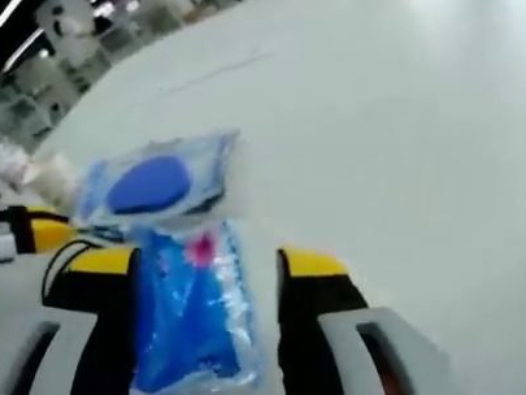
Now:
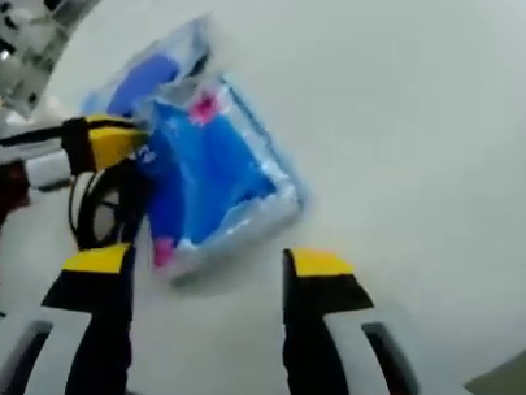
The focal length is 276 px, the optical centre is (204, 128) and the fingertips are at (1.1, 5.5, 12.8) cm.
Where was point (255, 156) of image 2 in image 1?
[229, 324]
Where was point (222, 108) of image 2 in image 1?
[218, 256]
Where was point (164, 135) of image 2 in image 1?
[150, 272]
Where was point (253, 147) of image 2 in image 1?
[231, 313]
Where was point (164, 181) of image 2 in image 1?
[143, 312]
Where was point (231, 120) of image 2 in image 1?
[221, 277]
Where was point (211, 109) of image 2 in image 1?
[207, 253]
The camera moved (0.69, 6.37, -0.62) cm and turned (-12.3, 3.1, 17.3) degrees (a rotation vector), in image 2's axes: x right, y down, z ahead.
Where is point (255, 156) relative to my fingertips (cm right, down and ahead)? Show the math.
Same point in image 1: (229, 324)
Lens distortion: too large to triangulate
Depth ~ 15.9 cm
Right of the camera = (x - centre x) * depth / focal length = (255 - 204) * 15.9 / 276 = 2.9 cm
Down from the camera = (y - centre y) * depth / focal length = (156 - 128) * 15.9 / 276 = 1.6 cm
Offset = (right, down, depth) - fingertips = (2.9, 1.6, 15.9) - (1.1, 5.5, 12.8) = (1.8, -3.9, 3.1) cm
Between the fingers? no
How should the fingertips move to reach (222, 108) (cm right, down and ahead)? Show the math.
Same point in image 1: (218, 256)
Lens distortion: too large to triangulate
Depth ~ 19.9 cm
Right of the camera = (x - centre x) * depth / focal length = (222 - 204) * 19.9 / 276 = 1.3 cm
Down from the camera = (y - centre y) * depth / focal length = (108 - 128) * 19.9 / 276 = -1.4 cm
Offset = (right, down, depth) - fingertips = (1.3, -1.4, 19.9) - (1.1, 5.5, 12.8) = (0.2, -6.9, 7.1) cm
Between the fingers? no
